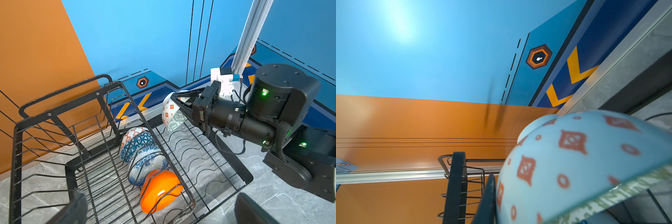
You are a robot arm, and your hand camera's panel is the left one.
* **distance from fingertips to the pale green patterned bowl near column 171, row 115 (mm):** 263
